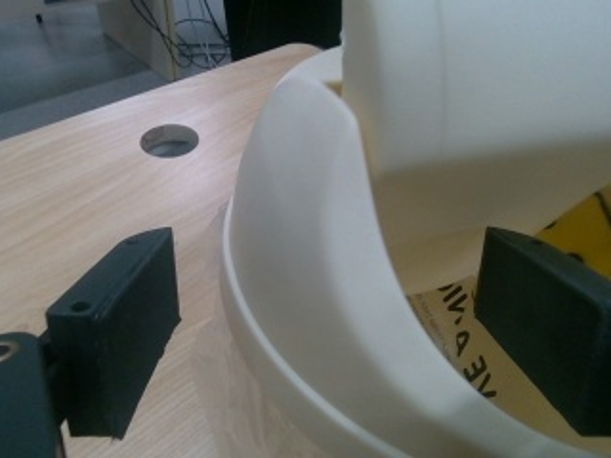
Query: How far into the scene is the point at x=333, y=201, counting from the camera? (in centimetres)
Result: 7 centimetres
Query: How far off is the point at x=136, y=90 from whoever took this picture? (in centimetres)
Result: 157 centimetres
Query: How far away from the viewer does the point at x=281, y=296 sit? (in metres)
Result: 0.08 metres
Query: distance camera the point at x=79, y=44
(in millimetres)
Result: 1799 millimetres
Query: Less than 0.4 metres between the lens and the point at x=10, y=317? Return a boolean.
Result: true
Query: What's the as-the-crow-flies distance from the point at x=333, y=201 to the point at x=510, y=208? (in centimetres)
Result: 5 centimetres
